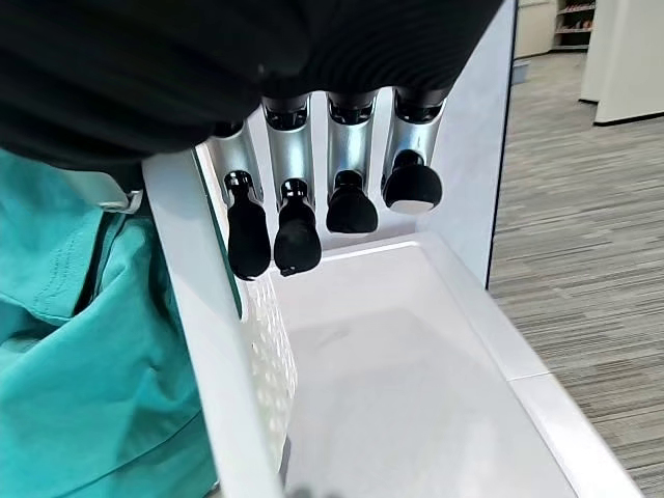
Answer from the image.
Prompt: Find the distance between the spot at [85, 164] and the camera. Measure in cm. Leave out the unit.
Response: 6.6

Prompt: Which one is closer to the lens, the spot at [399, 32] or the spot at [195, 346], in this image?
Response: spot at [399, 32]

Prompt: Between the spot at [195, 346] and the spot at [399, 32], what's the distance? Measure in cm. Leave out the unit.
Response: 9.5

Prompt: Need depth of the spot at [619, 305] from the camera. Measure in cm. Leave out the unit.
Response: 102.8

Prompt: Say how far the spot at [283, 51] is from the spot at [404, 384]. Measure in cm. Leave out the unit.
Response: 25.9

Prompt: Between the spot at [85, 164] and the spot at [599, 263], what's the distance? Measure in cm. Leave out the unit.
Response: 152.7

